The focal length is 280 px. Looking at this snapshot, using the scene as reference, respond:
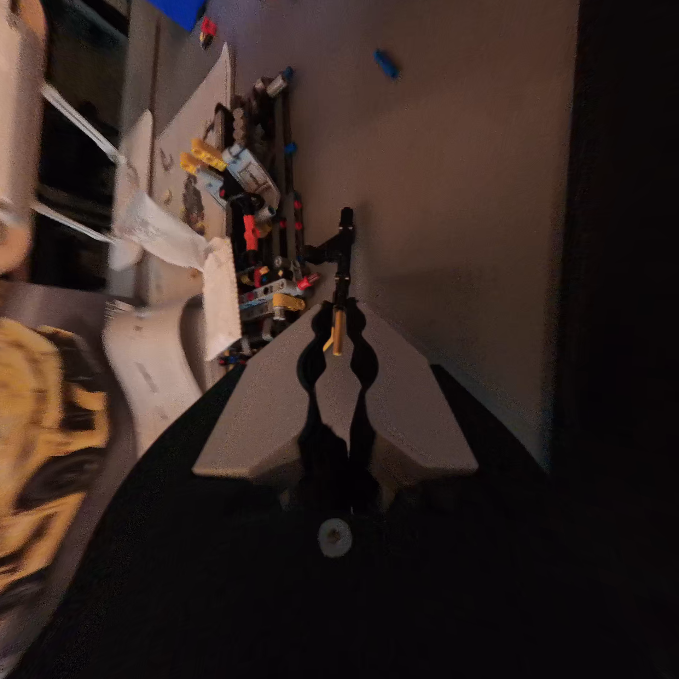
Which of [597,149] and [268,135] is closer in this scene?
[597,149]

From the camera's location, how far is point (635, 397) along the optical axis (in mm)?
82

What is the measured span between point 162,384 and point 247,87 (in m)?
0.29

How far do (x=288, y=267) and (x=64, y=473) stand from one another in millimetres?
373

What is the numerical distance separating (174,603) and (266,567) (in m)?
0.01

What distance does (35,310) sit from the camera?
0.32 metres

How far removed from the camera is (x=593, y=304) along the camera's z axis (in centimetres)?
9.2

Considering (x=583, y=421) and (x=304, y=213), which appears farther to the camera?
(x=304, y=213)

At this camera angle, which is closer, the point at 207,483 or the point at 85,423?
the point at 207,483

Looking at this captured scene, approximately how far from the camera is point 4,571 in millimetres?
287

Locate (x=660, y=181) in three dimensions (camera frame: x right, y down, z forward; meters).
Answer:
(0.093, -0.045, 0.082)

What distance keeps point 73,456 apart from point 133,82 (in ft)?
1.99

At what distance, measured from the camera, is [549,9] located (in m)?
0.12

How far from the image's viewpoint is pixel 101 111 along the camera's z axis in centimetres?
282.9

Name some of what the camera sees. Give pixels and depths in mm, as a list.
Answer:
- table (459,165): 138 mm
- black beam assembly (343,249): 161 mm
- blue pin (386,64): 162 mm
- partly built model (257,220): 198 mm
- yellow pin (337,332): 144 mm

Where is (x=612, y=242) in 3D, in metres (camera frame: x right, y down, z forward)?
(0.085, -0.030, 0.089)

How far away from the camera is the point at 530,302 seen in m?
0.12

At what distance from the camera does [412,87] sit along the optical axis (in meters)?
0.16
